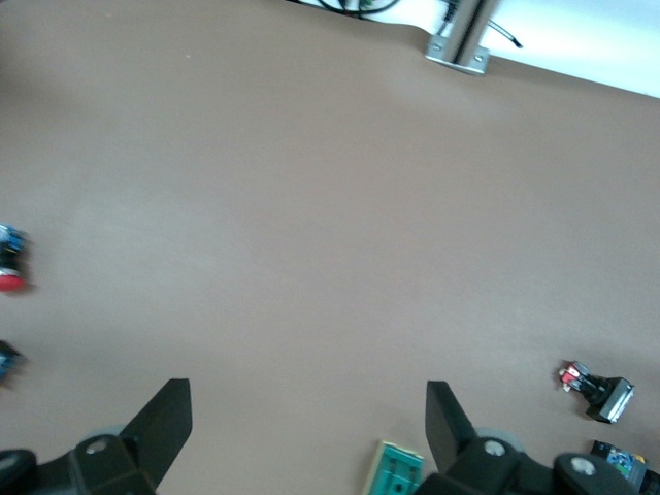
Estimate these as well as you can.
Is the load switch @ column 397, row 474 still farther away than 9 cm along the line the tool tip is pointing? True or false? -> true
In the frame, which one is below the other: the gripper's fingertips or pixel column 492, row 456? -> pixel column 492, row 456
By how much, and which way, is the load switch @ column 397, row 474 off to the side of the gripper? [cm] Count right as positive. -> +7.4
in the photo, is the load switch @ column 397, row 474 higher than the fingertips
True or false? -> false
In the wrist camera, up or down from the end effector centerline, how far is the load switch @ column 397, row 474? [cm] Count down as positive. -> +18.0
